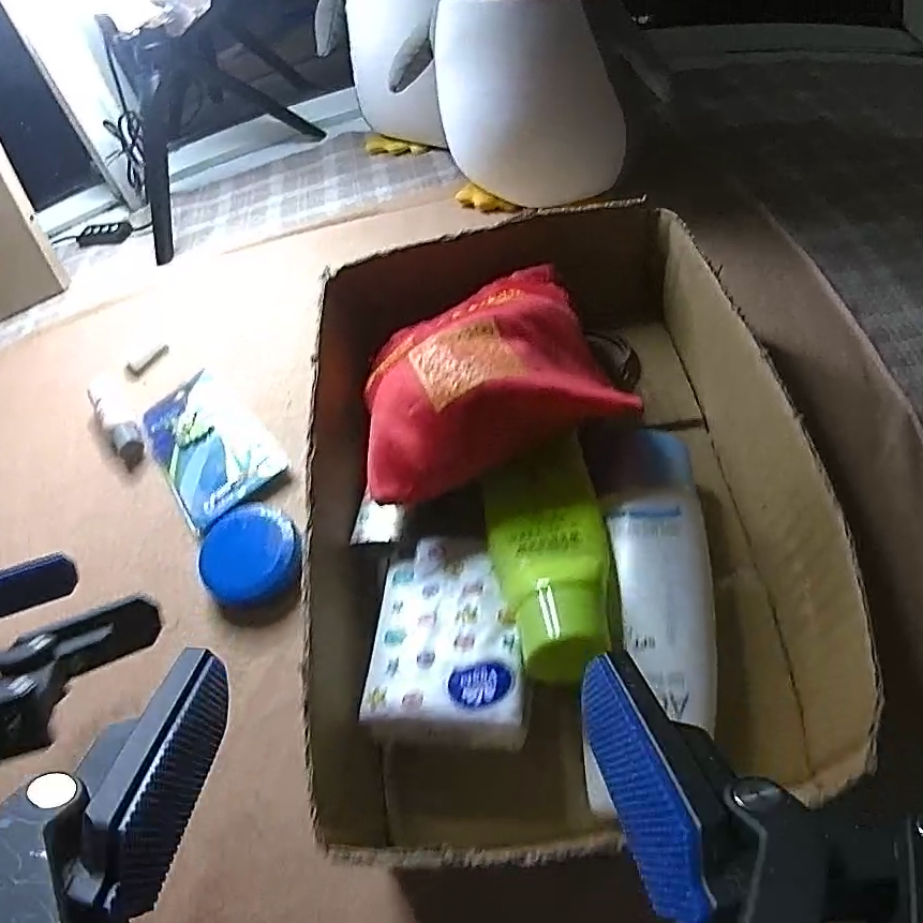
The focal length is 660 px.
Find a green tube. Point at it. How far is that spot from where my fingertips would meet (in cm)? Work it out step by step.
Where the fingertips would meet: pixel (407, 670), depth ~ 12.9 cm
Green tube: pixel (553, 570), depth ~ 21.0 cm
Ahead = object depth - fingertip depth = 21.0 - 12.9 = 8.1 cm
Right of the fingertips ~ 4.8 cm
Down from the fingertips ~ -1.0 cm
Total distance = sqrt(ahead**2 + right**2 + down**2) = sqrt(8.1**2 + 4.8**2 + (-1.0)**2) = 9.5 cm
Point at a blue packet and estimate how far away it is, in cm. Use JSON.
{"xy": [211, 448], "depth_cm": 35.0}
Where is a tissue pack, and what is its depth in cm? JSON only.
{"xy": [442, 656], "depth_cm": 21.7}
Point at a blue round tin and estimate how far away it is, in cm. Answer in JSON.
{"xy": [250, 557], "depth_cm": 29.4}
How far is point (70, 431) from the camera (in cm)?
40.7
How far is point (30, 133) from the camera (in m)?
0.534
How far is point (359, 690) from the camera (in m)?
0.231
